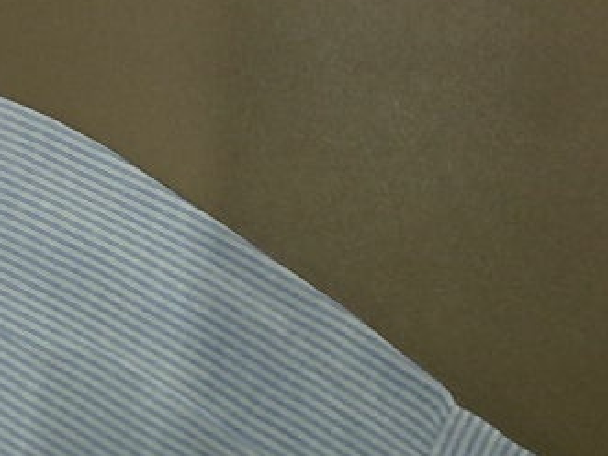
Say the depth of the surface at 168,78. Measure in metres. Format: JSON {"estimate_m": 0.225}
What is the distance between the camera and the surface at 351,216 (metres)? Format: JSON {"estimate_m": 0.209}
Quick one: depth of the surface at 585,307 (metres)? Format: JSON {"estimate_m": 0.199}
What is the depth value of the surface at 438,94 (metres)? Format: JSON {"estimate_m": 0.218}
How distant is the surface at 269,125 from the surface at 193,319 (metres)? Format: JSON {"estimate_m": 0.053}
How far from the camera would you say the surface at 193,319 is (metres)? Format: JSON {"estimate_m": 0.203}
